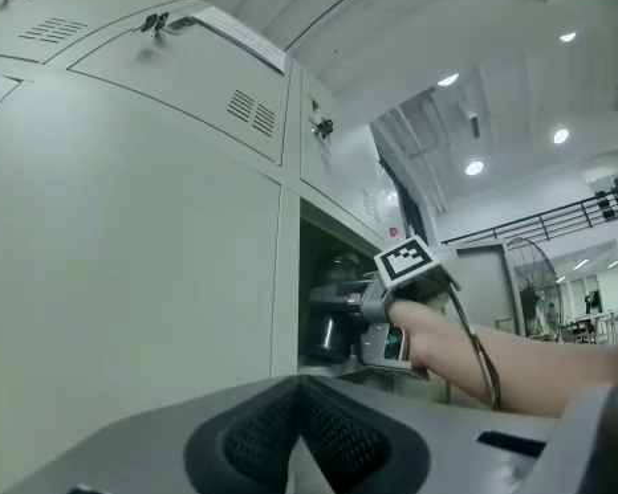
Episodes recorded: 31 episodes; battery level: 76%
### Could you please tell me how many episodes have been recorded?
31 episodes

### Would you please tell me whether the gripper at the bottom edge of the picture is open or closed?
It looks closed.

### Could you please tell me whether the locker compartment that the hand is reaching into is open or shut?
The compartment is open.

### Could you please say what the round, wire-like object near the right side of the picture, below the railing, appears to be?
A large caged fan

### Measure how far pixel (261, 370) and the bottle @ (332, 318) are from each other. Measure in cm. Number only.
14.0

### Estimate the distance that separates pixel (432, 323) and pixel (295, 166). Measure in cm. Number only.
25.9

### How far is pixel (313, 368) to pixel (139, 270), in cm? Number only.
24.2

